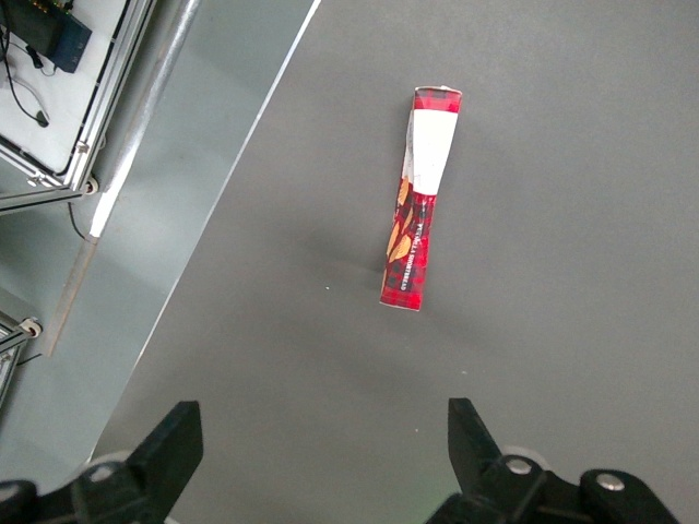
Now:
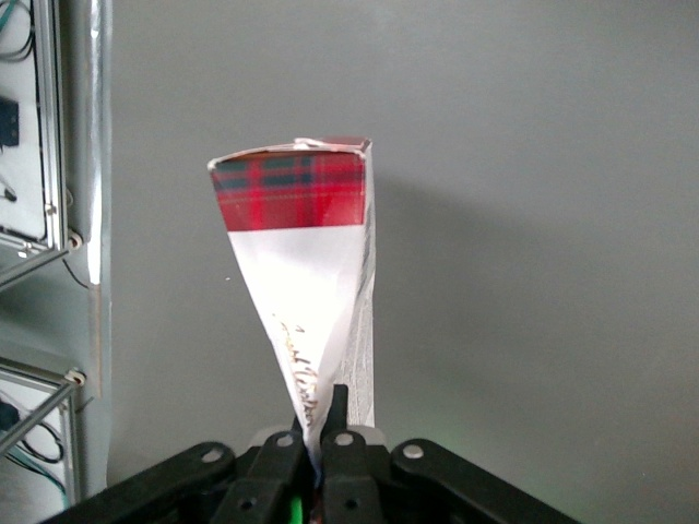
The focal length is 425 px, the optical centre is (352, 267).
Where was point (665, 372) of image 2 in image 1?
out of view
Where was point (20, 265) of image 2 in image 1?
[24, 195]
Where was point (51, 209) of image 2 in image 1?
[83, 147]
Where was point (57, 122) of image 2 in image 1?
[126, 64]
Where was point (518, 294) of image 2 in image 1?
[625, 390]
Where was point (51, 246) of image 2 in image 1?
[67, 184]
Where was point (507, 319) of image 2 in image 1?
[603, 412]
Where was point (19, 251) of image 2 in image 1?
[28, 179]
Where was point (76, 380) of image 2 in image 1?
[32, 331]
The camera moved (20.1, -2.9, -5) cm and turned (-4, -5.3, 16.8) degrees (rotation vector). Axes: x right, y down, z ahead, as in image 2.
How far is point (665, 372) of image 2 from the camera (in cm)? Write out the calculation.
Match in image 1: out of view, so can't triangulate
Depth by eye ≈ 56.8 cm
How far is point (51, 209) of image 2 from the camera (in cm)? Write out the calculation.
Match in image 1: (83, 147)
Lens distortion: small
Without the rotation = (83, 147) rotated by (4, 5.3, -16.8) degrees = (105, 197)
Disparity in x = 105 - 51 = 54 px
Pixels from centre = 105 - 352 = -247 px
Depth = (focal length × move right - pixels from centre × move ahead) / disparity = (425 × 20.1 - (-247) × (-5)) / 54 = (8542.5 - 1235) / 54 = 7307.5 / 54 = 135.3 cm
